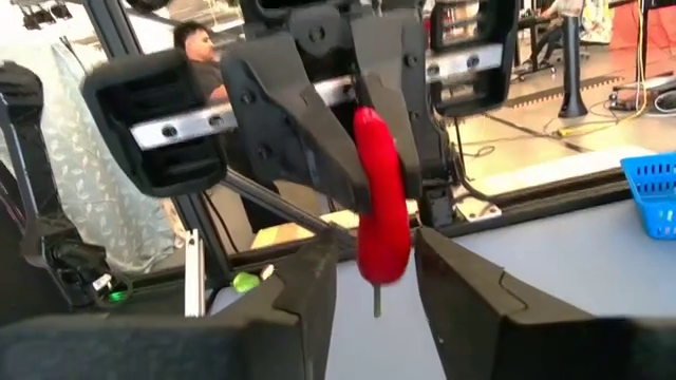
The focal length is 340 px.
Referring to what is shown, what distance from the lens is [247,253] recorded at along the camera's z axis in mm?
587

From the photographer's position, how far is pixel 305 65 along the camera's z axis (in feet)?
0.461

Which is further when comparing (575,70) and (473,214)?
(575,70)

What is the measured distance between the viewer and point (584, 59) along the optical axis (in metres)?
4.172

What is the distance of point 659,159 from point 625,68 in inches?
179.62

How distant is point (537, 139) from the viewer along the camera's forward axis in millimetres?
3326

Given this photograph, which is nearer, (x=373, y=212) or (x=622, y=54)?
(x=373, y=212)

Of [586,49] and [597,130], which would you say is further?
[586,49]

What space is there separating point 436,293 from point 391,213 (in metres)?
0.023

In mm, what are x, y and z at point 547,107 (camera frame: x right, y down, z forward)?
(2494, -974, 4049)

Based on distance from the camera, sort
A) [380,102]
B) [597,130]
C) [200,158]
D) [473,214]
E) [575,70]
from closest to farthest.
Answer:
[380,102] < [200,158] < [473,214] < [597,130] < [575,70]

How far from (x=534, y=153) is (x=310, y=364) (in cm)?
346.2

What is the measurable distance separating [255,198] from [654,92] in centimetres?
444.2

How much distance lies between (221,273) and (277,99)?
483 mm

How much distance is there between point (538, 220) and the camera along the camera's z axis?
495 mm

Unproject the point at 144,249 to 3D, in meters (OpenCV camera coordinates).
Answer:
(-1.640, 0.513, 2.881)

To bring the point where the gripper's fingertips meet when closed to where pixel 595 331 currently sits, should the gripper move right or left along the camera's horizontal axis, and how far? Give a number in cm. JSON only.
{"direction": "right", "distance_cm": 2.0}

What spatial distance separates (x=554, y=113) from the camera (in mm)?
3843

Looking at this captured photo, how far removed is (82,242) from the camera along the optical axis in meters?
0.574

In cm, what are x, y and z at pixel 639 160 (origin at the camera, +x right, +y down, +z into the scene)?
(39.3, -3.6, 44.2)

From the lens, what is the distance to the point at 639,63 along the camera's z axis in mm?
3733

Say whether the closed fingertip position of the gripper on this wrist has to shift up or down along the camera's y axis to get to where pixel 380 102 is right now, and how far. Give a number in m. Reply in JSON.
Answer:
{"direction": "up", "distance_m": 0.046}

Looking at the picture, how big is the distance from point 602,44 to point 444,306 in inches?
202.12

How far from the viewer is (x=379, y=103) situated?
110 mm

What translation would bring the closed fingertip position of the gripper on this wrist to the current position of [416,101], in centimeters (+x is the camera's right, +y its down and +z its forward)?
(2.2, -5.4, 3.1)

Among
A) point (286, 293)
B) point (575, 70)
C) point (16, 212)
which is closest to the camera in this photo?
point (286, 293)

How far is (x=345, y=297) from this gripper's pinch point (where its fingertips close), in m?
0.363
